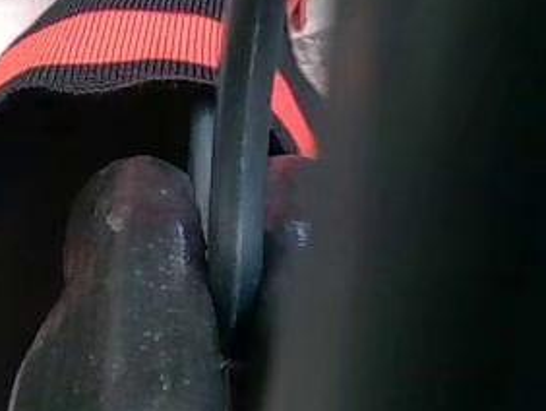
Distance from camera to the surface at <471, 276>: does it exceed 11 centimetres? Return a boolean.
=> False
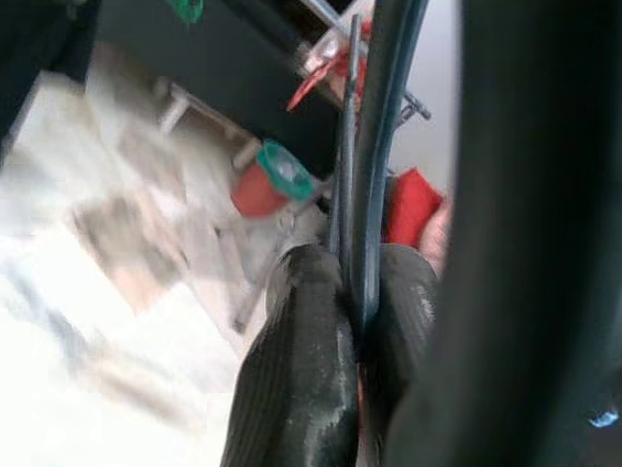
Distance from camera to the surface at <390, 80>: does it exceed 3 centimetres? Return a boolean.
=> True
